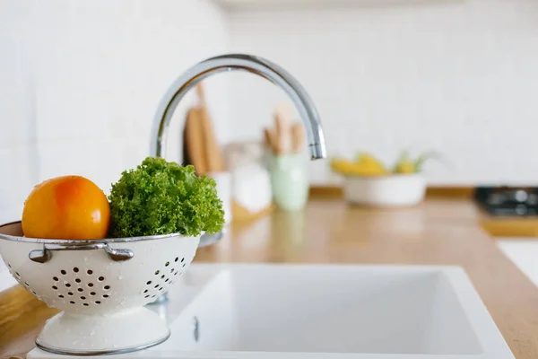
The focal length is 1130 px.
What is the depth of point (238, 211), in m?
2.605
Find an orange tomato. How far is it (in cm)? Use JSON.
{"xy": [66, 210], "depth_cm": 124.2}
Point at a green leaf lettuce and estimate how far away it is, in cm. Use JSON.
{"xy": [164, 201], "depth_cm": 127.1}
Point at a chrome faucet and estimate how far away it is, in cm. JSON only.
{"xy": [236, 65], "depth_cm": 149.4}
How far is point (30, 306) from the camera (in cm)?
151.7
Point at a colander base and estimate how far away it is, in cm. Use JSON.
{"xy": [102, 333], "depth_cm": 128.1}
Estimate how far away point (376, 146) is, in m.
3.269
